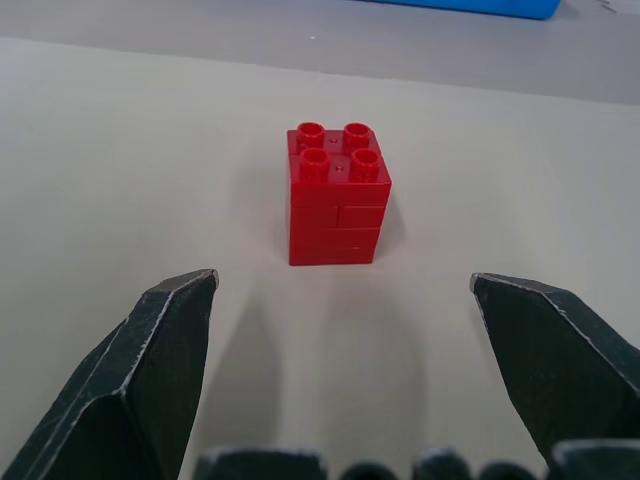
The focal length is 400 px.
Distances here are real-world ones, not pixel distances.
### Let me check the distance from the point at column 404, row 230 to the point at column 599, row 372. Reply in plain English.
9.7 centimeters or so.

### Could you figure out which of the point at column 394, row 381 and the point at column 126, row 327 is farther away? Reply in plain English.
The point at column 394, row 381 is deeper.

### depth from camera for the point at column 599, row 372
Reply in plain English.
Estimated at 6.1 centimeters.

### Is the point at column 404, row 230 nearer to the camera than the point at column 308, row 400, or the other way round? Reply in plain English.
Should be the point at column 308, row 400.

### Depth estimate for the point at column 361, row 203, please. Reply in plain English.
Its depth is about 12.8 centimeters.

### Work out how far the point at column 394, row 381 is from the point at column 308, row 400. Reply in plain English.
They're about 2.5 centimeters apart.

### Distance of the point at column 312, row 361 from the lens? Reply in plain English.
Its depth is about 11.4 centimeters.

